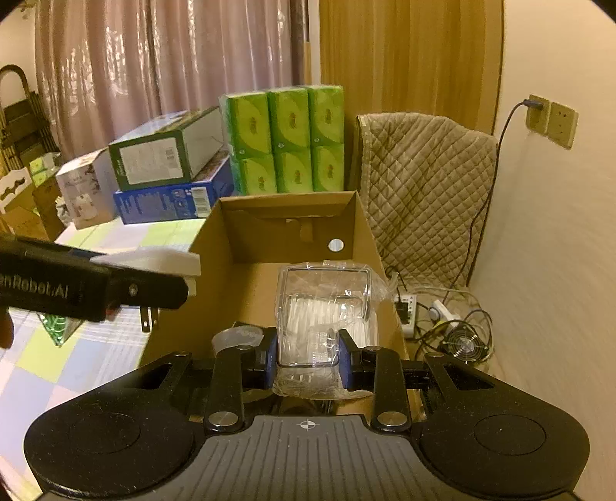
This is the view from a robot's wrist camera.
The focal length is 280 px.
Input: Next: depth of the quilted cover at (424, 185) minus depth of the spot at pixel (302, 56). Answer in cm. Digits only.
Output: -46
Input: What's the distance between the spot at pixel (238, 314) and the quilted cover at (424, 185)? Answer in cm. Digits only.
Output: 58
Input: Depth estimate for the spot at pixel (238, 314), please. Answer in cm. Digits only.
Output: 41
